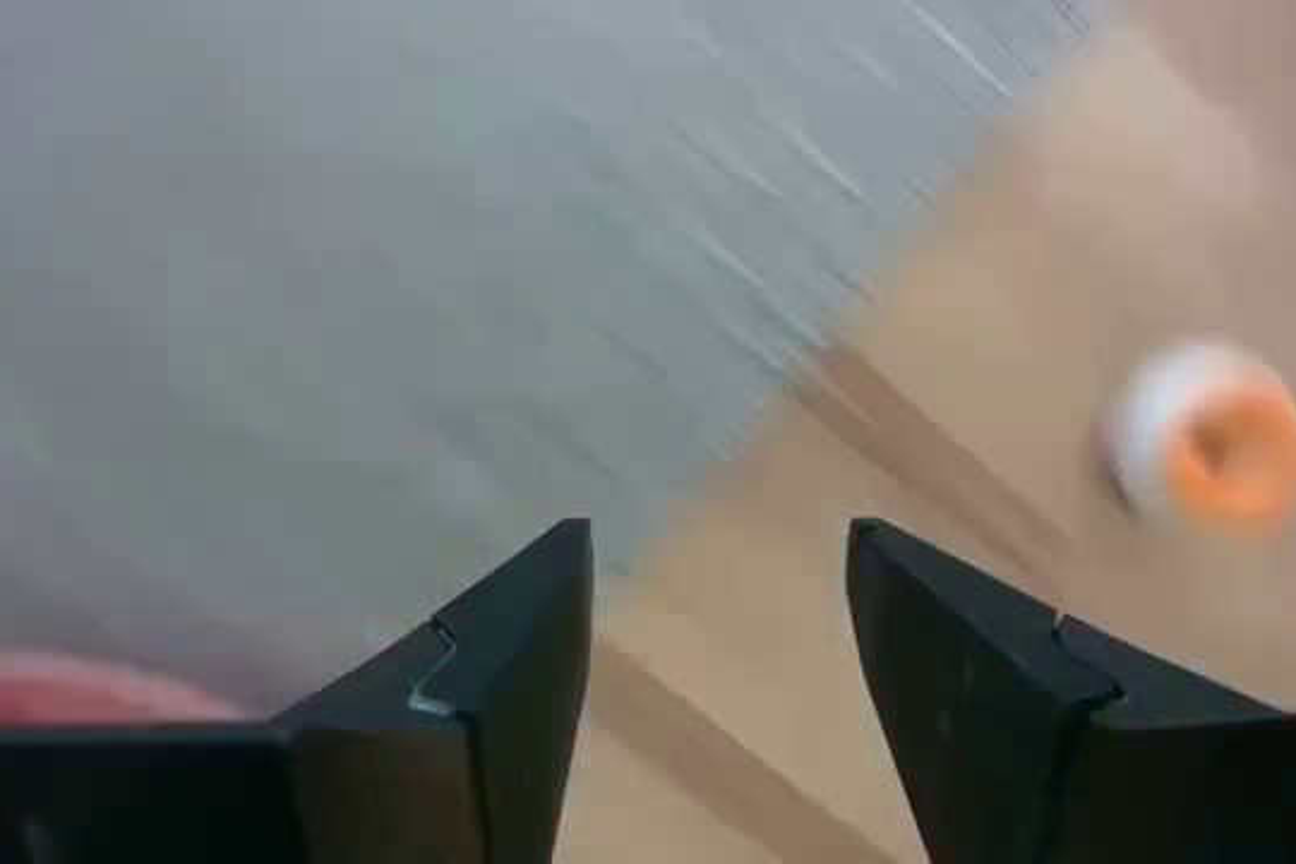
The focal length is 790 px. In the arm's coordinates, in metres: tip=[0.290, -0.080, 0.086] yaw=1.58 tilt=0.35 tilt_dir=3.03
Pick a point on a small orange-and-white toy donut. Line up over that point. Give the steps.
Small orange-and-white toy donut: pixel (1208, 440)
Spot straight below the gripper: (684, 493)
Offset right in the image ≈ 0.138 m
Offset up in the image ≈ 0.015 m
Image right, in the arm's axes = (cos(yaw), sin(yaw)) = (cos(1.58), sin(1.58)) = (-0.009, 1.000)
Image up, in the arm's axes = (-sin(yaw), cos(yaw)) = (-1.000, -0.009)
Move = offset right · image right + offset up · image up = 0.138 · (-0.009, 1.000) + 0.015 · (-1.000, -0.009) = (-0.016, 0.138) m
Target = tip + move = (0.290, -0.080) + (-0.016, 0.138) = (0.274, 0.058) m
Length of the move = √((-0.016)² + 0.138²) = 0.139 m
Lined up already (within 0.02 m)? 0.139 ≥ 0.02, so no
